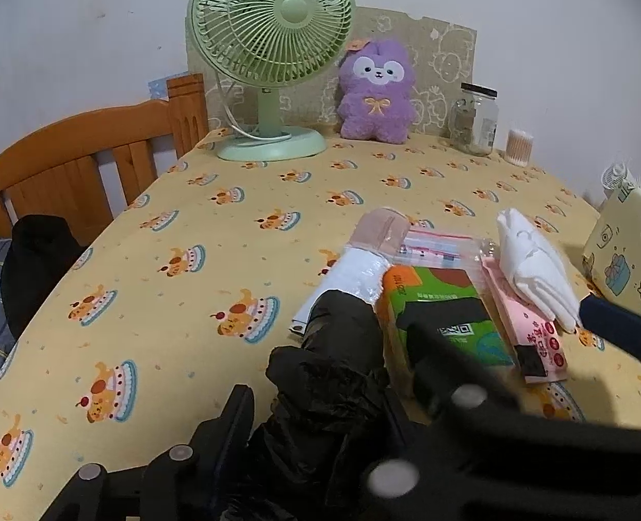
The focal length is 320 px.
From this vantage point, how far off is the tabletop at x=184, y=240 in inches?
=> about 10in
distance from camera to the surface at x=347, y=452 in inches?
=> about 3in
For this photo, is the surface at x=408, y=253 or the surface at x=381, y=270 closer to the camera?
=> the surface at x=381, y=270
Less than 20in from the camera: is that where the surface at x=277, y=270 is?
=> yes
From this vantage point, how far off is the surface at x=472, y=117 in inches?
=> about 20in
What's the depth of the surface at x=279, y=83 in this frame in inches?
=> about 14in
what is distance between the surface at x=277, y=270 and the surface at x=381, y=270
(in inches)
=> about 3in
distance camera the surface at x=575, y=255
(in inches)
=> about 10in
